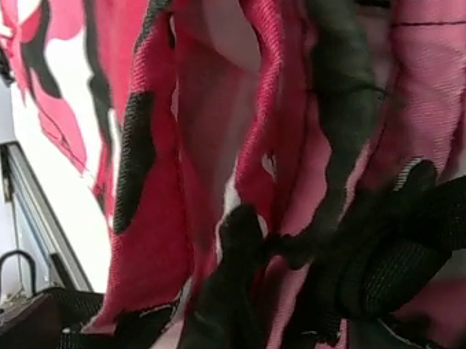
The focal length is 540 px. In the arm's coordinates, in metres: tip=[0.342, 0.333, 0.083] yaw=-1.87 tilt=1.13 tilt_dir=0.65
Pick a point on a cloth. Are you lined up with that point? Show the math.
Cloth: at (228, 72)
Spot straight below the gripper: (201, 311)
Gap right in the picture ≈ 0.008 m
Gap up in the picture ≈ 0.062 m
Picture right, in the arm's axes = (cos(yaw), sin(yaw)) = (cos(-1.87), sin(-1.87)) = (-0.295, -0.956)
Picture up, in the arm's axes = (-sin(yaw), cos(yaw)) = (0.956, -0.295)
Move = gap right × picture right + gap up × picture up = 0.008 × (-0.295, -0.956) + 0.062 × (0.956, -0.295) = (0.057, -0.026) m
Goal = tip + move = (0.342, 0.333) + (0.057, -0.026) = (0.399, 0.307) m
Length of the move = √(0.057² + (-0.026)²) = 0.063 m
Lined up (within 0.02 m)? 0.063 ≥ 0.02, so no
